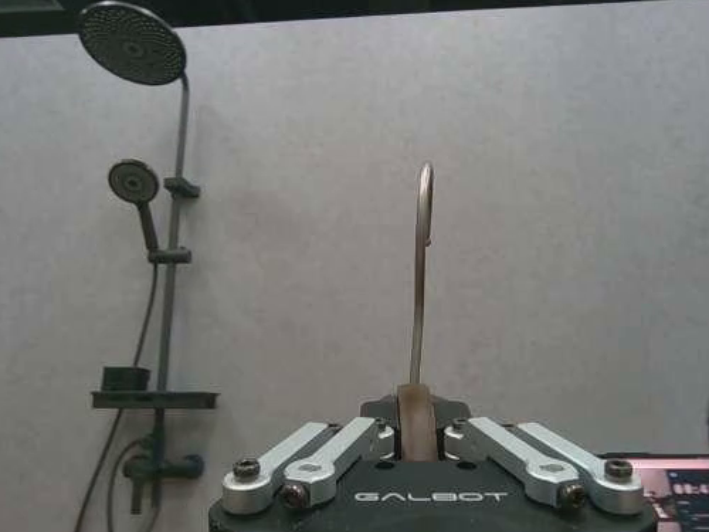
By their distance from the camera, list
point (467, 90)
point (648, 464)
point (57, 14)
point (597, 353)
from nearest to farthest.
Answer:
1. point (648, 464)
2. point (597, 353)
3. point (467, 90)
4. point (57, 14)

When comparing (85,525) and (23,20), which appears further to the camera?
(23,20)

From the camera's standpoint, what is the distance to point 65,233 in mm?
1586

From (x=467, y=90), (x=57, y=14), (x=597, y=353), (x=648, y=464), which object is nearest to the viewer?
(x=648, y=464)

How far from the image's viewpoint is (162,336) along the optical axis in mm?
1415

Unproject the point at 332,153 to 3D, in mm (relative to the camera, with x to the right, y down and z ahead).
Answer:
(-58, -305, 1531)

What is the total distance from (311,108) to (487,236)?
0.606 metres

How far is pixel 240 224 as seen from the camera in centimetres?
152.2

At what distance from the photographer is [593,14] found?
1515mm

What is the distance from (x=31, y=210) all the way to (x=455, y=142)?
3.952 ft

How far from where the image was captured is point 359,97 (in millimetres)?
1558

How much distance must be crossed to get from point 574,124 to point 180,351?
1200 mm

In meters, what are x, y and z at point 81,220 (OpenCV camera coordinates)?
(-0.760, -0.126, 1.589)

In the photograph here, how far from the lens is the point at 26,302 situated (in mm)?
1555

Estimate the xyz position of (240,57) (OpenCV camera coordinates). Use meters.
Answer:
(-0.327, -0.602, 1.638)

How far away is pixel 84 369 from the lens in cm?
148.8

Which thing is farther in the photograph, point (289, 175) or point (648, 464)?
point (289, 175)

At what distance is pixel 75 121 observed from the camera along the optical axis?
1.665 meters

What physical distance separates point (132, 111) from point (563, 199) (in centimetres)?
123.4

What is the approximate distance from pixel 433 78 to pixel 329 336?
76.4 centimetres

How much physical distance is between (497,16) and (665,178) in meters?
0.638

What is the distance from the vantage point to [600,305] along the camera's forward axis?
52.81 inches
